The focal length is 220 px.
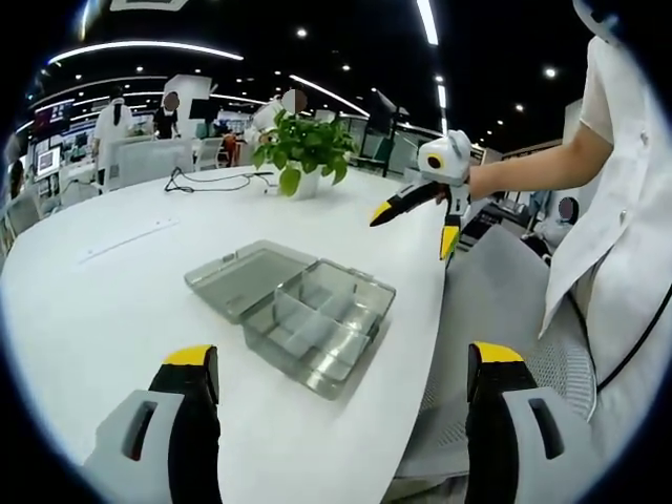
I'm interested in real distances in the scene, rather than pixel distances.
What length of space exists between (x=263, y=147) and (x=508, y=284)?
2.416 ft

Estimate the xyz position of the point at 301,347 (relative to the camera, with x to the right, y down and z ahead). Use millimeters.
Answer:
(-41, 102, 217)

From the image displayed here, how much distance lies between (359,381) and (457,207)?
10.62 inches

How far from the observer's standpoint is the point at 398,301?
334 mm

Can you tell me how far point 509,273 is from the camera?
25.6 centimetres

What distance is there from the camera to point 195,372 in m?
0.067

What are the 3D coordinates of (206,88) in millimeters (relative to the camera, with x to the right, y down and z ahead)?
(-3259, -3926, 3519)

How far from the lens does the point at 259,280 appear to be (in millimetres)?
276

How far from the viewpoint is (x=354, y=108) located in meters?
4.870

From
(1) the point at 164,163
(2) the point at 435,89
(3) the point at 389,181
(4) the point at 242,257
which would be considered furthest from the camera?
(2) the point at 435,89

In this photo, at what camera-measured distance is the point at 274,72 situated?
375.0 centimetres

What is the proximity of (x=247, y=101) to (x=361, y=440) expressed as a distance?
19.670 feet

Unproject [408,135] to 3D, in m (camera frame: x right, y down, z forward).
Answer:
(1.711, -2.877, 4.835)

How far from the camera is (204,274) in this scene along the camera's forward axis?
253 mm

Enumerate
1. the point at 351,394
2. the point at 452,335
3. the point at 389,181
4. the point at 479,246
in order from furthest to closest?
the point at 389,181 > the point at 479,246 > the point at 452,335 > the point at 351,394

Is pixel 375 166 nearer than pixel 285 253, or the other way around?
pixel 285 253

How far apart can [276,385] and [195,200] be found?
0.621 meters

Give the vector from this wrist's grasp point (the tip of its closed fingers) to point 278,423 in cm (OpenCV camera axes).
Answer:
(-5.6, 8.9, 2.5)

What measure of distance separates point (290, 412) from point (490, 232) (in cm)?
46.3

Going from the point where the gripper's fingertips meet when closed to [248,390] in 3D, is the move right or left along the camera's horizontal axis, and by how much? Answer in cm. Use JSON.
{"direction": "left", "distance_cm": 8.9}

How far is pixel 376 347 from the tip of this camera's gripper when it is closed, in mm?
147

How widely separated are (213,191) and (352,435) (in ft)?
2.575

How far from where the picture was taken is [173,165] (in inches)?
33.90

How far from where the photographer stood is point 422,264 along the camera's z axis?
47.1 cm

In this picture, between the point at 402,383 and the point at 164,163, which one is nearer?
the point at 402,383

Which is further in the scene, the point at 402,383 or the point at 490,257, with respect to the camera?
the point at 490,257

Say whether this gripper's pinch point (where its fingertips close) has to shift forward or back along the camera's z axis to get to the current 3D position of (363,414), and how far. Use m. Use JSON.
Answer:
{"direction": "forward", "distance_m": 0.048}
